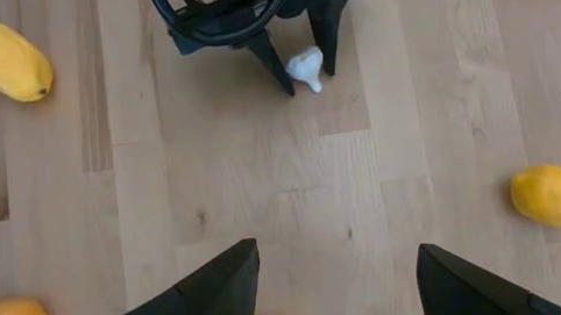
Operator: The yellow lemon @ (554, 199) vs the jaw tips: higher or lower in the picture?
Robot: Higher.
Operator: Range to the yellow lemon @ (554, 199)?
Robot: 299mm.
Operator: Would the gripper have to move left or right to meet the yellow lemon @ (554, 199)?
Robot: Right.
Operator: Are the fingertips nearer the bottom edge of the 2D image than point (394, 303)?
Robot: No.
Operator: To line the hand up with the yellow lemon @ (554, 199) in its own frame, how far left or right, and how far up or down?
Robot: 186mm to the right; 55mm down.
